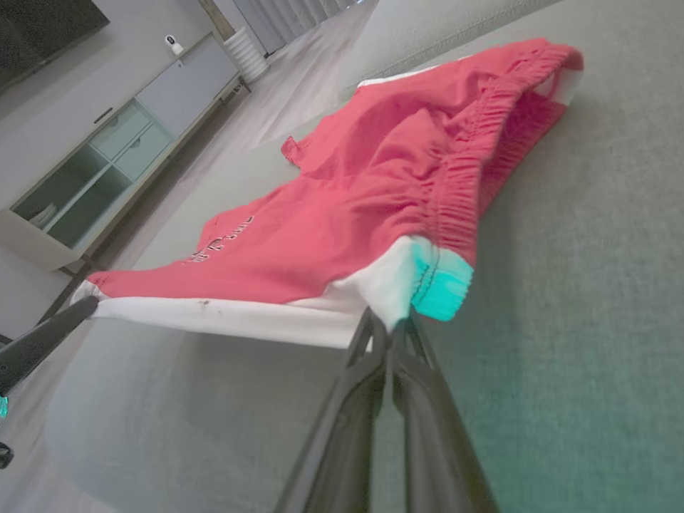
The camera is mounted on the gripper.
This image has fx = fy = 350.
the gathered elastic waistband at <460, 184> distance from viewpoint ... 0.138 m
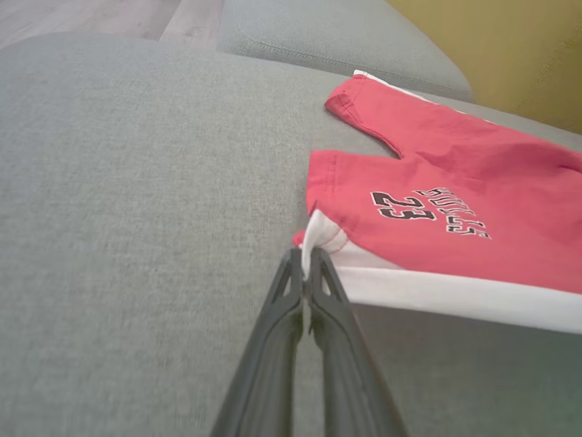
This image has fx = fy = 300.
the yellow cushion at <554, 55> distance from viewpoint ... 0.541 m
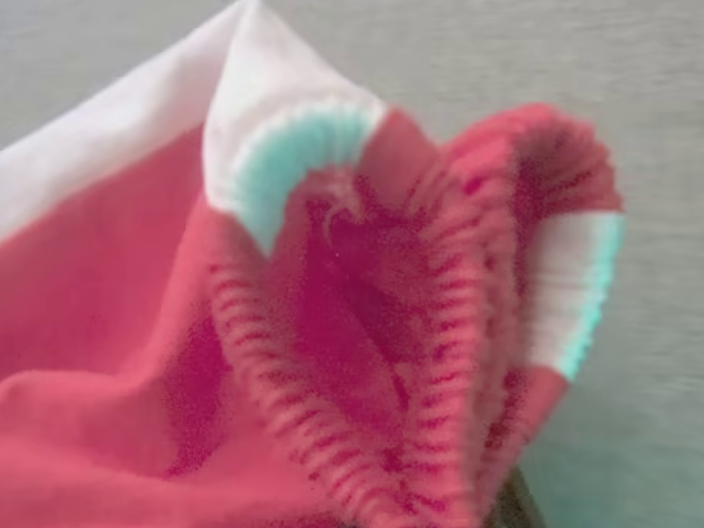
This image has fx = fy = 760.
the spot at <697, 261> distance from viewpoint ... 0.133 m
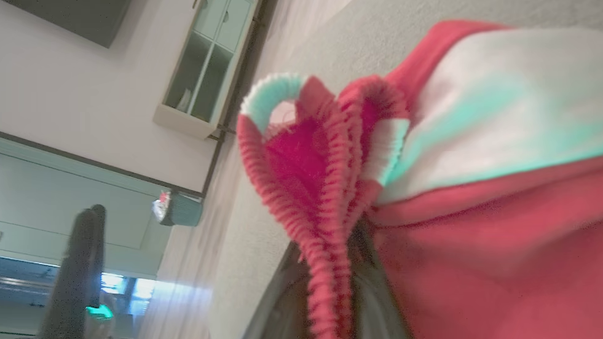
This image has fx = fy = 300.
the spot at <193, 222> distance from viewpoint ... 2.142 m
